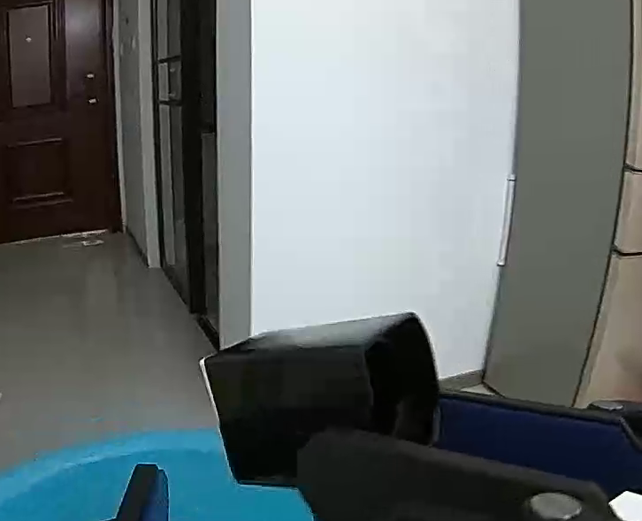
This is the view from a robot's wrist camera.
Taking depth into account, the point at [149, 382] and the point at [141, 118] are 1699 mm apart.
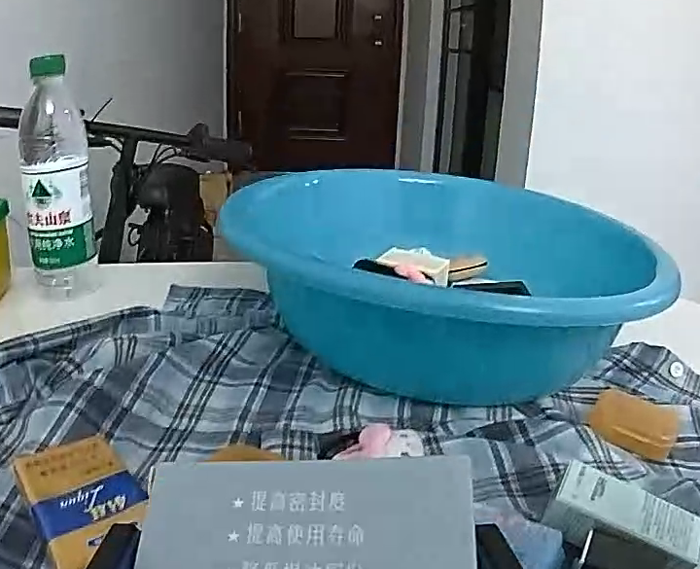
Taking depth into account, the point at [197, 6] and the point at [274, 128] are 1338 mm apart.
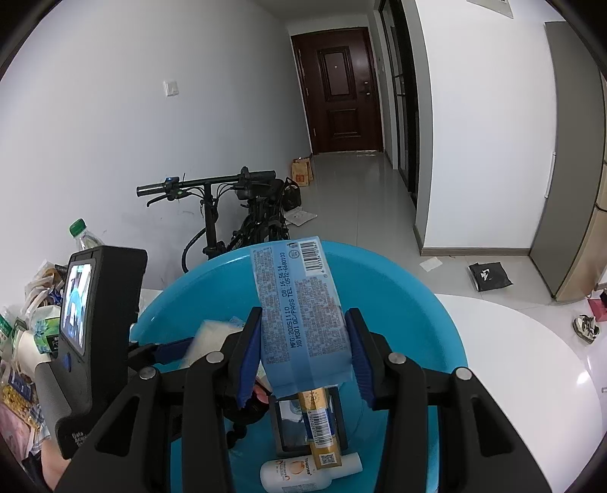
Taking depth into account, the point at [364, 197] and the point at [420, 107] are 1217 mm apart.
